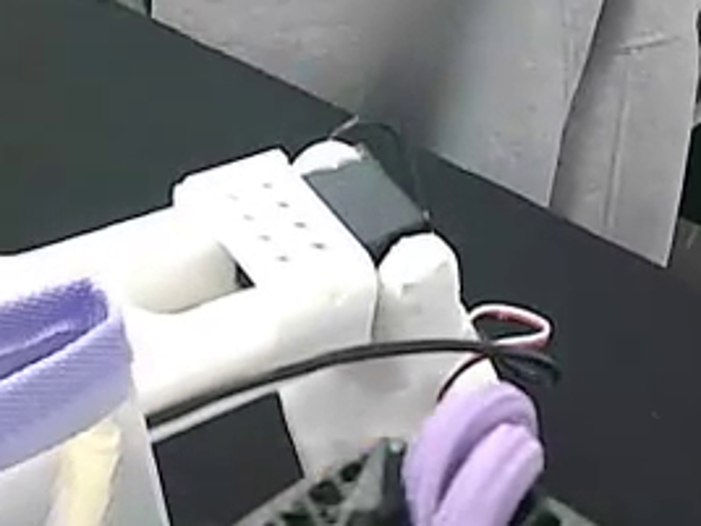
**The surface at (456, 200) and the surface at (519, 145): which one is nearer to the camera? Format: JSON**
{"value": "surface at (456, 200)"}

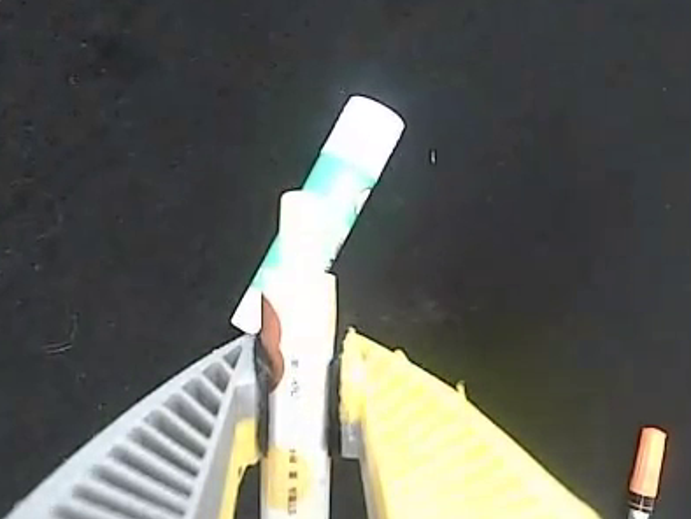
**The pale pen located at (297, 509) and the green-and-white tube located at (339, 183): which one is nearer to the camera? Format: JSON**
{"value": "pale pen"}

